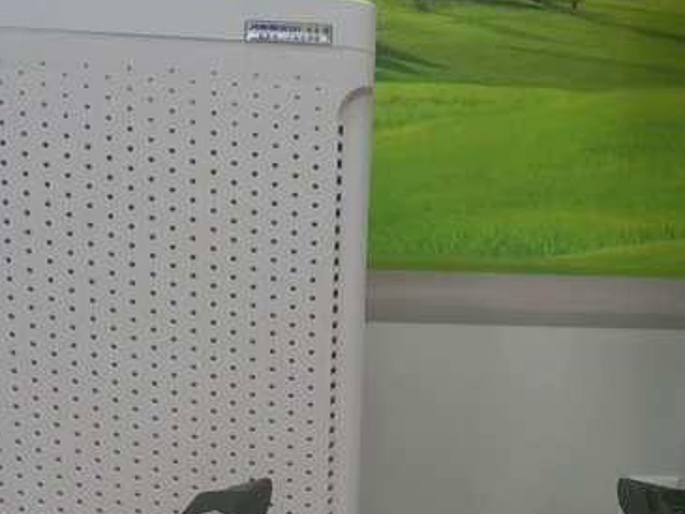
Please report the distance between the lens and the spot at 421,332. Give it in m.
1.163 m.
What distance separates the spot at 550,4 from the camera? Give it in m.
1.110 m.
Okay, the spot at 276,436 versus the spot at 627,105: which one's closer to the camera?
The spot at 276,436.
Okay, the spot at 667,166 versus the spot at 87,342: which one's closer to the camera?
The spot at 87,342.
Depth of the spot at 535,490 from the viewer? Give it in m.
1.184 m.
